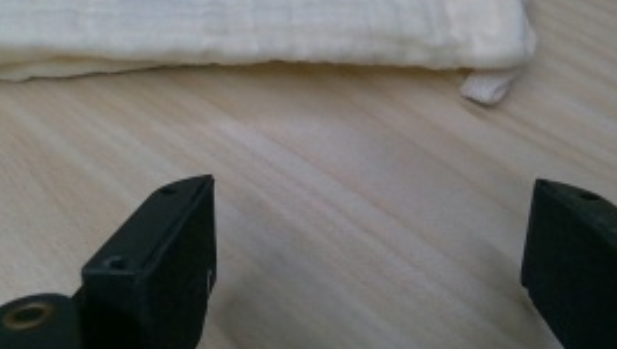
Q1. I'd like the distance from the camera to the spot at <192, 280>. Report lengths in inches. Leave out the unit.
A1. 3.1

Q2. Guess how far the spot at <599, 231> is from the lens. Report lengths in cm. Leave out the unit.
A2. 7.1

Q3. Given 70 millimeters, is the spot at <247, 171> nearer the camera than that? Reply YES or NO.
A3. NO

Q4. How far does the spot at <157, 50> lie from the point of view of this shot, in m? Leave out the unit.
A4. 0.138

